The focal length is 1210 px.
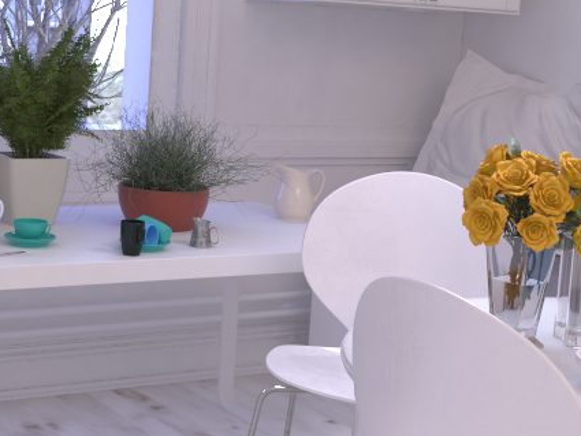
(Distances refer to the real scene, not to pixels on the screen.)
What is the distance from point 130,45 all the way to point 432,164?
1.12m

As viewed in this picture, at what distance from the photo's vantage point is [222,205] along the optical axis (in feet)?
11.8

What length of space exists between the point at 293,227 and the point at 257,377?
0.93 metres

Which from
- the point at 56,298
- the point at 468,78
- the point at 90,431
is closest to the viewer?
the point at 90,431

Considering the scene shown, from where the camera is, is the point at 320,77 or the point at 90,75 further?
the point at 320,77

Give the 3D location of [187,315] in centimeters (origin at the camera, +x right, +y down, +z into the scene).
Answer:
(-34, 32, 398)

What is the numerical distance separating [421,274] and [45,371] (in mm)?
1446

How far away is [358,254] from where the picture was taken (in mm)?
2761

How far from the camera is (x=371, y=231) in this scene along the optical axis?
276cm

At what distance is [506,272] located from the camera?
209 cm

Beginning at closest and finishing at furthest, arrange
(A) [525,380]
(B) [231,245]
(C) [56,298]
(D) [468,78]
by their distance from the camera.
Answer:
(A) [525,380]
(B) [231,245]
(C) [56,298]
(D) [468,78]

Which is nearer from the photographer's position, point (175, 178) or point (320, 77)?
point (175, 178)

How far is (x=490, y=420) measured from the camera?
147cm

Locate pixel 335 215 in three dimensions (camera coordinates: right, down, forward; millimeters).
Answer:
(99, -7, 2742)

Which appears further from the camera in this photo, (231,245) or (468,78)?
(468,78)

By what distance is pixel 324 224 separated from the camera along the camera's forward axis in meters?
2.74

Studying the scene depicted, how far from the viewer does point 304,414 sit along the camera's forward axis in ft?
12.1

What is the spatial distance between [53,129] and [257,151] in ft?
3.71

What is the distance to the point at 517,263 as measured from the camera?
2.07 meters

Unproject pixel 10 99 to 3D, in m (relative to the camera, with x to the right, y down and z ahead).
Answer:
(-0.67, -0.28, 2.84)

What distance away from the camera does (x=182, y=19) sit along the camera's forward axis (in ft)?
12.5

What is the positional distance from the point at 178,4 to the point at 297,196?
0.85 m

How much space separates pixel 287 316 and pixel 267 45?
0.91m
